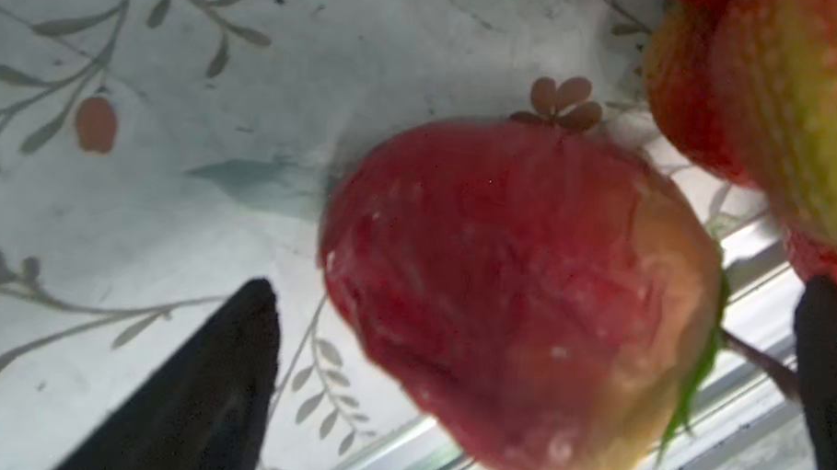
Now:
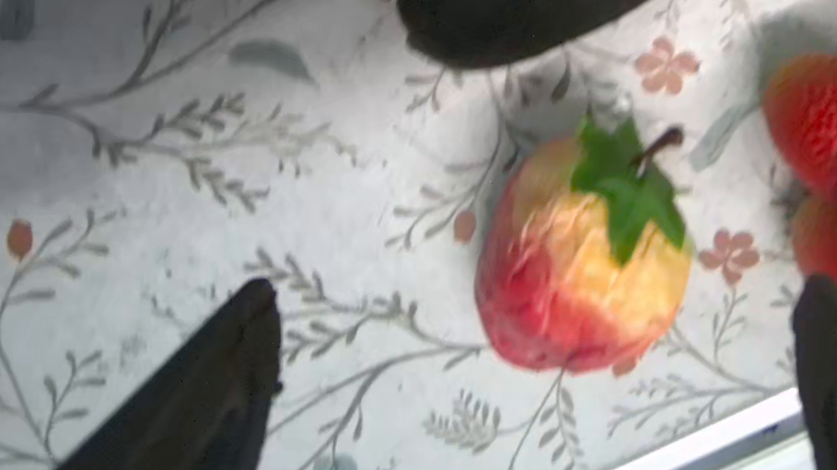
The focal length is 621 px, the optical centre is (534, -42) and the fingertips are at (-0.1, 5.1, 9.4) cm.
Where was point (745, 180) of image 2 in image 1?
[571, 0]
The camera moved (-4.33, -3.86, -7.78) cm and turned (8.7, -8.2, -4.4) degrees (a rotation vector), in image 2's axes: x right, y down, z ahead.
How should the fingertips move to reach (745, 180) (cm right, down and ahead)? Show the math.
Same point in image 1: (571, 0)
Lens distortion: small
With the camera's turn undone = (571, 0) rotated by (-8.7, 8.2, 4.4) degrees = (656, 105)
Disparity in x = 656 − 745 = -89 px
Pixels from centre = 656 − 534 = 122 px
Depth = (focal length × move right − pixels from centre × move ahead) ÷ disparity = (621 × (-4.33) − 122 × (-7.78)) ÷ (-89) = (-2688.93 − (-949.16)) ÷ (-89) = -1739.77 ÷ (-89) = 19.5 cm
Right of the camera ≈ 6.6 cm
Down from the camera ≈ 6.6 cm
From the fingertips = (right, down, depth) − fingertips = (6.6, 6.6, 19.5) − (-0.1, 5.1, 9.4) = (6.7, 1.5, 10.1) cm
Between the fingers? no
